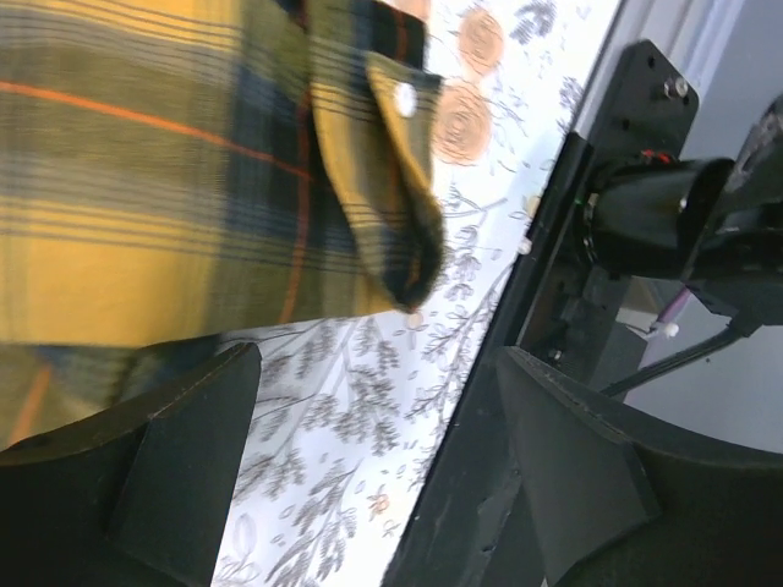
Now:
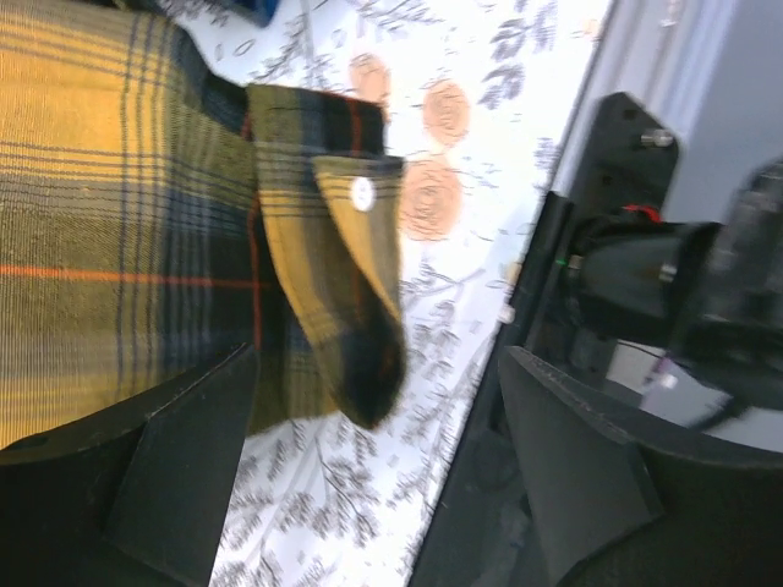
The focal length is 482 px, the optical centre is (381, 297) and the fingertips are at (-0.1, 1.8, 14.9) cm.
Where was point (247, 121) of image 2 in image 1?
[303, 16]
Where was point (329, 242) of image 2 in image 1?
[371, 147]
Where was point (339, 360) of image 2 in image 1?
[380, 250]
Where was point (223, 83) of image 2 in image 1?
out of view
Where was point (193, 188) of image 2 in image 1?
[255, 67]
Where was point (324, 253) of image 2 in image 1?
[367, 156]
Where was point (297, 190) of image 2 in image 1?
[346, 89]
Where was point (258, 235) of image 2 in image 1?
[307, 127]
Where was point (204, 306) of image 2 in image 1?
[264, 179]
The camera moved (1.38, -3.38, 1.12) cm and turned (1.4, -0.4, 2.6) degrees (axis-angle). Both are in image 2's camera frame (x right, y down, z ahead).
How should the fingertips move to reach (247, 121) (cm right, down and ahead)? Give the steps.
Same point in image 1: (303, 16)
Lens distortion: small
With the camera's turn undone = (303, 16) rotated by (-1.4, 0.4, -2.6) degrees = (295, 36)
Shift in y = 36 - 121 = -85 px
Pixels from centre = 36 - 297 = -261 px
Depth = (focal length · move down - pixels from centre · move ahead) / shift = (482 · (-3.38) - (-261) · 1.12) / (-85) = (-1629.16 - (-292.32)) / (-85) = -1336.84 / (-85) = 15.7 cm
Right of the camera = (x - centre x) · depth / focal length = (247 - 381) · 15.7 / 482 = -4.4 cm
Down from the camera = (y - centre y) · depth / focal length = (121 - 297) · 15.7 / 482 = -5.7 cm
From the fingertips = (right, down, depth) - fingertips = (-4.4, -5.7, 15.7) - (-0.1, 1.8, 14.9) = (-4.3, -7.5, 0.8) cm
Would the fingertips close on that exact spot? no
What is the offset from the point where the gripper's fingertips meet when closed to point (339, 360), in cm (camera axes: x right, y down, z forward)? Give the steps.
Same point in image 1: (380, 250)
Lens distortion: small
With the camera's turn undone = (380, 250) rotated by (-1.4, 0.4, -2.6) degrees = (382, 262)
Shift in y = 262 - 360 = -98 px
Pixels from centre = 262 - 297 = -35 px
Depth = (focal length · move down - pixels from centre · move ahead) / shift = (482 · (-3.38) - (-35) · 1.12) / (-98) = (-1629.16 - (-39.2)) / (-98) = -1589.96 / (-98) = 16.2 cm
Right of the camera = (x - centre x) · depth / focal length = (339 - 381) · 16.2 / 482 = -1.4 cm
Down from the camera = (y - centre y) · depth / focal length = (360 - 297) · 16.2 / 482 = 2.1 cm
From the fingertips = (right, down, depth) - fingertips = (-1.4, 2.1, 16.2) - (-0.1, 1.8, 14.9) = (-1.3, 0.3, 1.3) cm
Would the fingertips close on that exact spot? maybe
